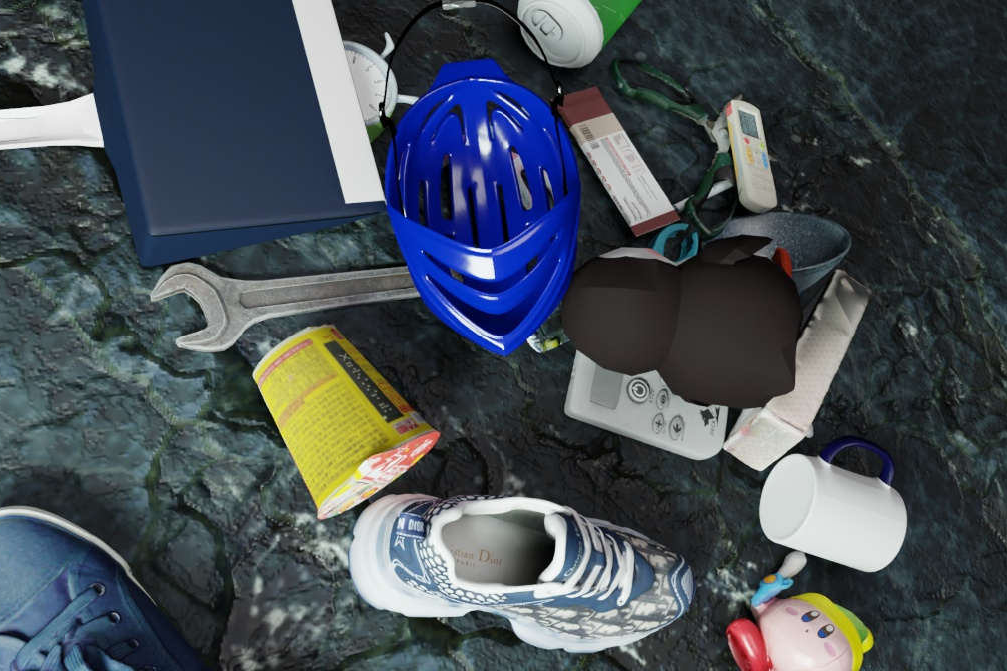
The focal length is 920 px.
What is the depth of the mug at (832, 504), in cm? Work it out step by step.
Endpoints: (759, 506), (905, 506)
Real span ≈ 12.8 cm
Span in the image = 905 − 759 = 146 px
Depth = focal length × real span ÷ span in the image = 920 × 12.8 ÷ 146 = 80.7 cm
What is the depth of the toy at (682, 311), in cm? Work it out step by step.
Endpoints: (561, 316), (802, 316)
Real span ≈ 19.4 cm
Span in the image = 802 − 561 = 241 px
Depth = focal length × real span ÷ span in the image = 920 × 19.4 ÷ 241 = 74.1 cm
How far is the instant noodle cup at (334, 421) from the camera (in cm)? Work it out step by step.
Endpoints: (287, 338), (387, 485)
Real span ≈ 12.7 cm
Span in the image = √((387 − 287)² + (485 − 338)²) = 178 px
Depth = focal length × real span ÷ span in the image = 920 × 12.7 ÷ 178 = 65.6 cm
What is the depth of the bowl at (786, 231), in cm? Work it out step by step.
Endpoints: (735, 218), (823, 278)
Real span ≈ 10.1 cm
Span in the image = √((823 − 735)² + (278 − 218)²) = 107 px
Depth = focal length × real span ÷ span in the image = 920 × 10.1 ÷ 107 = 86.8 cm
